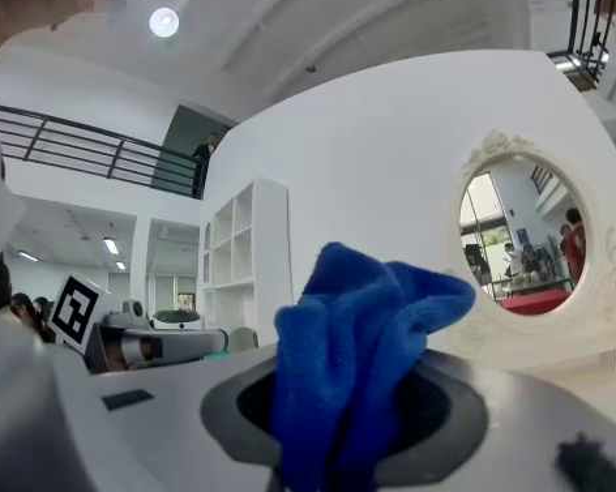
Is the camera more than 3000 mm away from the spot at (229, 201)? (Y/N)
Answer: N.
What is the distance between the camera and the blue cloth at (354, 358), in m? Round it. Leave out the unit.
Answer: 0.07
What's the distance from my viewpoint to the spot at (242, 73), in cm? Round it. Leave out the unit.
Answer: 382
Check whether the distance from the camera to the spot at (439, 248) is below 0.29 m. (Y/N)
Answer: N.
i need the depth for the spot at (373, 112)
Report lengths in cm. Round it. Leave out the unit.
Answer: 92
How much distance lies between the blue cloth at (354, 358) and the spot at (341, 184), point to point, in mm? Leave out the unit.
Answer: 1032
